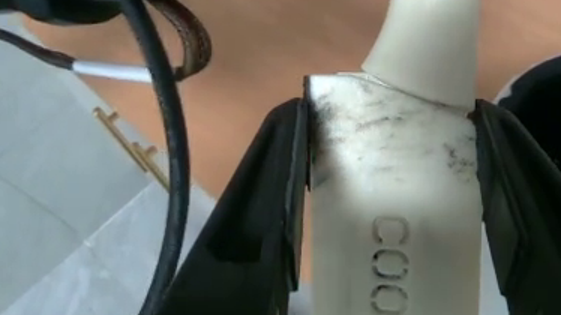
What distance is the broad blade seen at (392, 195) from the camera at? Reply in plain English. Relative to the camera, the broad blade seen at (392, 195) sits at a depth of 12.1 centimetres.
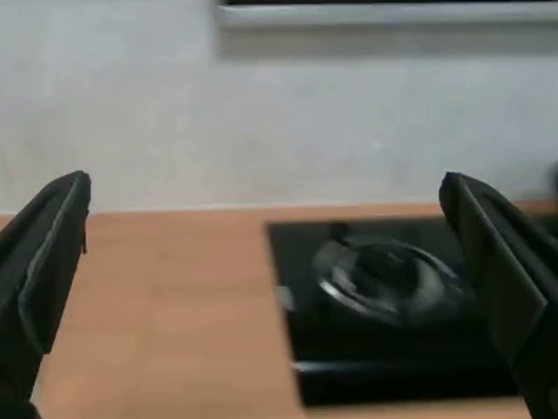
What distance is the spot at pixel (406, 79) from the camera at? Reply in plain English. Relative to the camera, the spot at pixel (406, 79) sits at a depth of 89.2 centimetres.
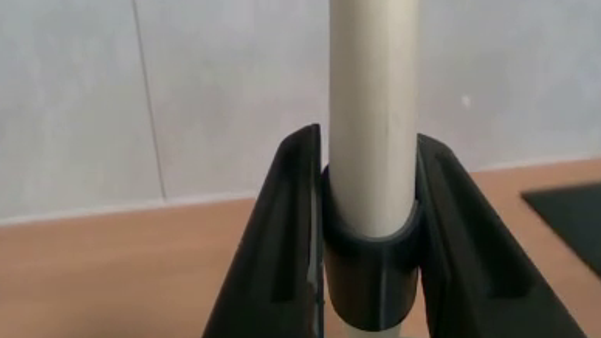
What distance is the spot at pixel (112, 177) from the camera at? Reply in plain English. Relative to the camera, the spot at pixel (112, 177) sits at a depth of 69.8 centimetres.
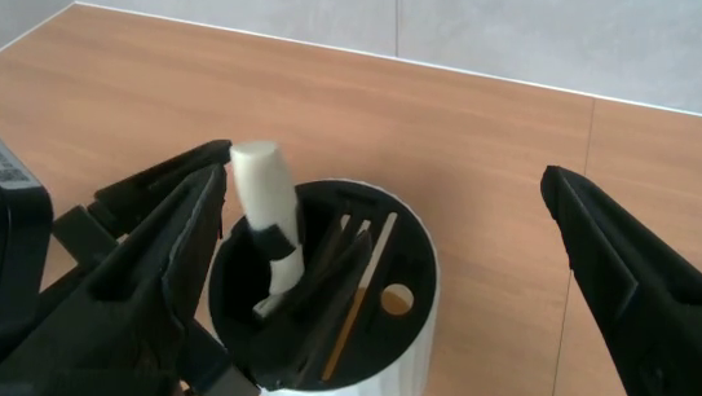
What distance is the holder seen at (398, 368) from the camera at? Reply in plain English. Relative to the camera, the holder seen at (398, 368) sits at a depth of 25.4 centimetres.
